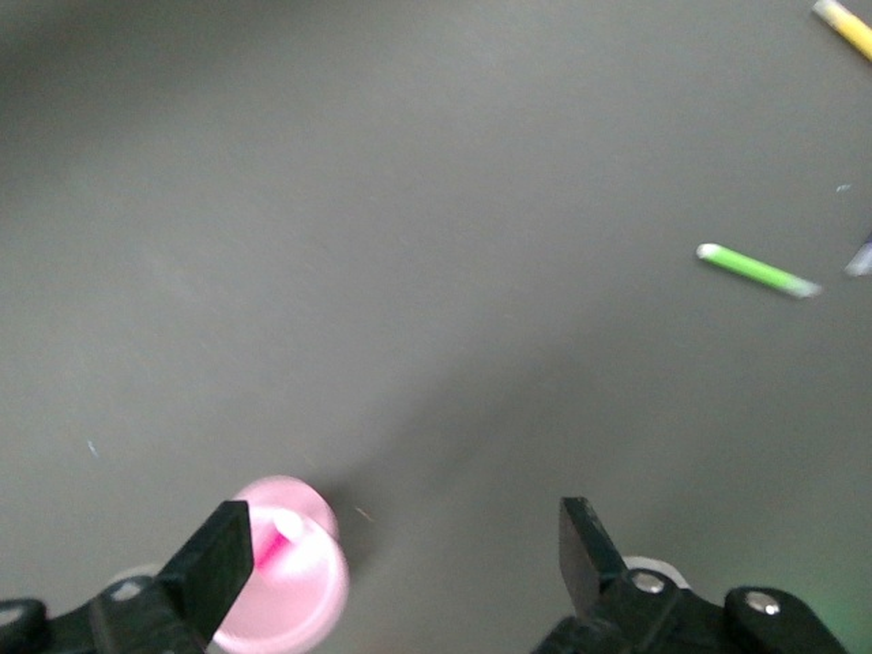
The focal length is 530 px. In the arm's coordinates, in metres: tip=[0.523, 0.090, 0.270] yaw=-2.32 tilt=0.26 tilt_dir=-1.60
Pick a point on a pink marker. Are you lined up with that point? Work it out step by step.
Pink marker: pixel (277, 542)
Spot straight below the gripper: (362, 436)
Offset right in the picture ~ -0.067 m
Offset up in the picture ~ -0.080 m
Picture right, in the arm's axes = (cos(yaw), sin(yaw)) = (cos(-2.32), sin(-2.32)) = (-0.681, -0.732)
Picture up, in the arm's axes = (-sin(yaw), cos(yaw)) = (0.732, -0.681)
Move = offset right * picture right + offset up * picture up = -0.067 * (-0.681, -0.732) + (-0.080) * (0.732, -0.681) = (-0.013, 0.104) m
Target = tip + move = (0.523, 0.090) + (-0.013, 0.104) = (0.510, 0.194) m
Length of the move = sqrt((-0.013)**2 + 0.104**2) = 0.105 m
Lined up (within 0.02 m)? 0.105 >= 0.02, so no
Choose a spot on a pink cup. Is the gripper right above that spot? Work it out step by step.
Pink cup: pixel (289, 589)
Spot straight below the gripper: (362, 436)
Offset right in the picture ~ -0.057 m
Offset up in the picture ~ -0.112 m
Picture right, in the arm's axes = (cos(yaw), sin(yaw)) = (cos(-2.32), sin(-2.32)) = (-0.681, -0.732)
Picture up, in the arm's axes = (-sin(yaw), cos(yaw)) = (0.732, -0.681)
Move = offset right * picture right + offset up * picture up = -0.057 * (-0.681, -0.732) + (-0.112) * (0.732, -0.681) = (-0.043, 0.118) m
Target = tip + move = (0.523, 0.090) + (-0.043, 0.118) = (0.480, 0.208) m
Length of the move = sqrt((-0.043)**2 + 0.118**2) = 0.126 m
Lined up (within 0.02 m)? 0.126 >= 0.02, so no
